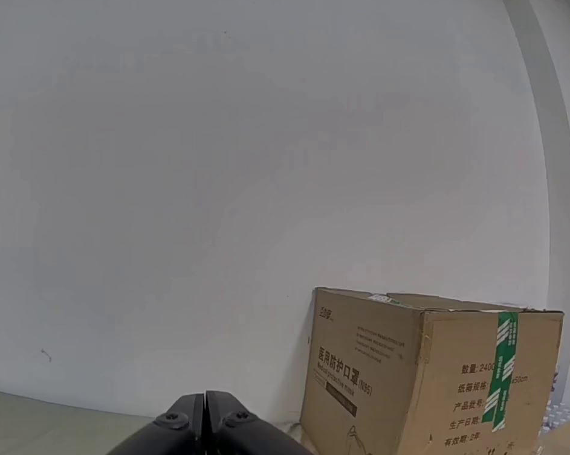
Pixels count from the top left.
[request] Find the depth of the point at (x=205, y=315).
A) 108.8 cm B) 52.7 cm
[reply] A)
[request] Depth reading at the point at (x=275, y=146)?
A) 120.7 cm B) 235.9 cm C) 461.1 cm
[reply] A)
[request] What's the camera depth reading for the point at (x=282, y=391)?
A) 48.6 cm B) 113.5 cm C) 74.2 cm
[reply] B)
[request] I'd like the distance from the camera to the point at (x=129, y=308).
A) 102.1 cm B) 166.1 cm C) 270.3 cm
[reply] A)
